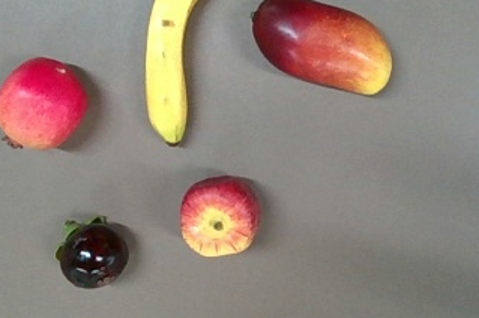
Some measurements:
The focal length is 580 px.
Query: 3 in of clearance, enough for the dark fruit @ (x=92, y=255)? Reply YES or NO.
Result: YES
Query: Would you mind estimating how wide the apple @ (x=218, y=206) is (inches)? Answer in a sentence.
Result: Width-wise, the apple @ (x=218, y=206) comes in at 2.6 in.
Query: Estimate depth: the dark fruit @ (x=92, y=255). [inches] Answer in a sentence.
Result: The dark fruit @ (x=92, y=255) lies at roughly 20.2 in from the camera.
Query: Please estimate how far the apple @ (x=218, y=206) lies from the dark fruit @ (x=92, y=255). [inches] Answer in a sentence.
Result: Between the apple @ (x=218, y=206) and the dark fruit @ (x=92, y=255), the distance is 5.0 in.
